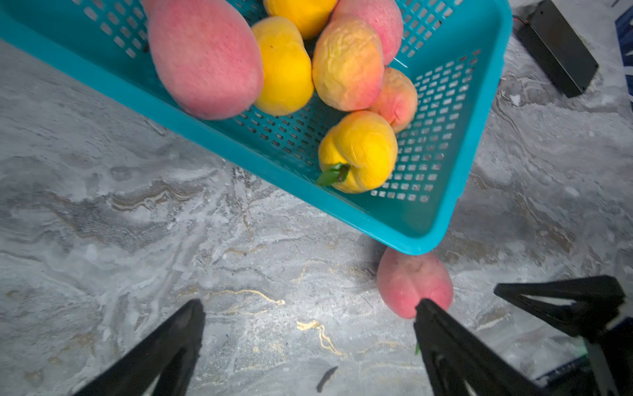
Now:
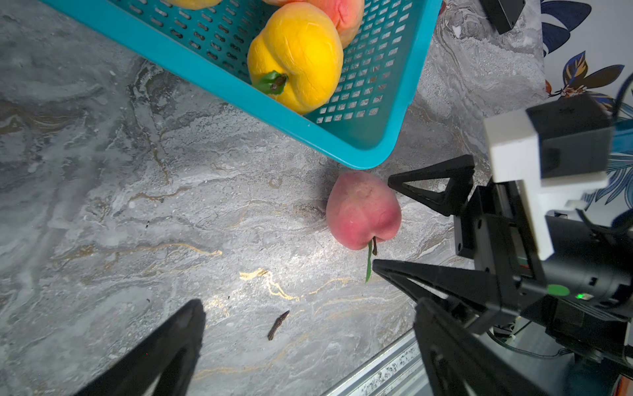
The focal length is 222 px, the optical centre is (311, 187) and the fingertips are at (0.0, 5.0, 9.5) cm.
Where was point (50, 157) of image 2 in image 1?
[180, 219]
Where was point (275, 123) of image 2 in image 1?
[332, 213]
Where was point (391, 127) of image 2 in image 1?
[442, 218]
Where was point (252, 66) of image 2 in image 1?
[322, 157]
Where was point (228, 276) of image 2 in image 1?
[288, 324]
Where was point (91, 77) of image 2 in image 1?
[211, 163]
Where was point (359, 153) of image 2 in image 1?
[411, 241]
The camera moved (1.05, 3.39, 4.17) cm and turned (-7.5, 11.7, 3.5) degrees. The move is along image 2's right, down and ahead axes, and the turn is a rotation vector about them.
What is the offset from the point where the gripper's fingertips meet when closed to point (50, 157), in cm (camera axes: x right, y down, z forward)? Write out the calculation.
In image 1: (180, 219)
Lens distortion: small
Corrected for the turn = (180, 219) rotated by (7.5, -11.7, -3.5) degrees = (114, 203)
Parallax in x = 114 - 50 = 64 px
Pixels from centre = 114 - 311 = -197 px
Depth = (focal length * move right - pixels from centre * move ahead) / parallax = (222 * 1.05 - (-197) * 4.17) / 64 = (233.1 - (-821.49)) / 64 = 1054.59 / 64 = 16.5 cm
Right of the camera ~ -19.5 cm
Down from the camera ~ -2.0 cm
Offset = (right, down, depth) - fingertips = (-19.5, -2.0, 16.5) - (0.0, 5.0, 9.5) = (-19.5, -7.0, 7.0) cm
Between the fingers? no
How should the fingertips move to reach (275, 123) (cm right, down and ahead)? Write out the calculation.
In image 1: (332, 213)
Lens distortion: small, but non-square pixels can throw off triangulation
Depth ~ 12.8 cm
Right of the camera ~ -2.1 cm
Down from the camera ~ -3.5 cm
Offset = (right, down, depth) - fingertips = (-2.1, -3.5, 12.8) - (0.0, 5.0, 9.5) = (-2.1, -8.5, 3.3) cm
Between the fingers? no
